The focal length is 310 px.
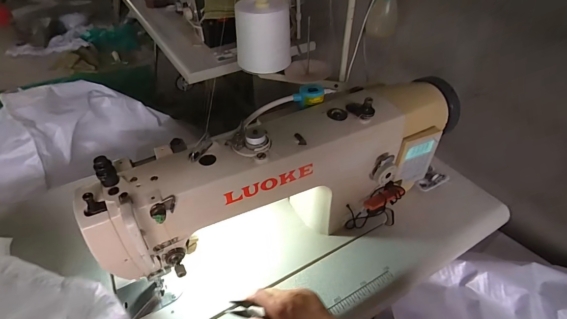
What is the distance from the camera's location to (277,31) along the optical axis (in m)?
0.805

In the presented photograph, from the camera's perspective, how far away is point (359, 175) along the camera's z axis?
0.512m

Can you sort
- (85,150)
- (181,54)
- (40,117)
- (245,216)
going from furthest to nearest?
(181,54) > (85,150) > (40,117) > (245,216)

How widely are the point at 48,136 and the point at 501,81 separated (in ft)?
4.074

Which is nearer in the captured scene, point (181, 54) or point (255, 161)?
point (255, 161)

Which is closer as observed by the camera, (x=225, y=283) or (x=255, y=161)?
(x=255, y=161)

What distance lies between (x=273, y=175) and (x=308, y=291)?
0.584ft

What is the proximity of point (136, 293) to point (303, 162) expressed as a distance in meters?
0.339

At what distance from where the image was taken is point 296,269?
1.743 ft

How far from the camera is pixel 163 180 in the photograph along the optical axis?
35.9 centimetres

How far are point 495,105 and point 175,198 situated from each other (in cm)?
90.7

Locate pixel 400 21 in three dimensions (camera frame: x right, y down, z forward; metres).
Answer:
(0.360, -0.424, 0.956)

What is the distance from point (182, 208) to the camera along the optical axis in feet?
1.185

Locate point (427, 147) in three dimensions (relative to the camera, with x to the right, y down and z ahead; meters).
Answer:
(0.249, -0.021, 0.537)

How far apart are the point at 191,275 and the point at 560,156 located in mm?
720

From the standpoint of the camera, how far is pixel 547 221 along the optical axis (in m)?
0.831

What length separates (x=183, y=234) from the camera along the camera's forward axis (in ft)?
1.266

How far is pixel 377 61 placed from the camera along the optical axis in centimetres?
106.4

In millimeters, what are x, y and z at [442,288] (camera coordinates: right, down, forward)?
(336, 274, 661)

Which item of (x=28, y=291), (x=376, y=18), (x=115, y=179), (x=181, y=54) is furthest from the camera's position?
(x=181, y=54)

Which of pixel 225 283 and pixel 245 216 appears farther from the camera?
pixel 245 216

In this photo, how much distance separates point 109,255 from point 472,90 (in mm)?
915

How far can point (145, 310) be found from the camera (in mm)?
472
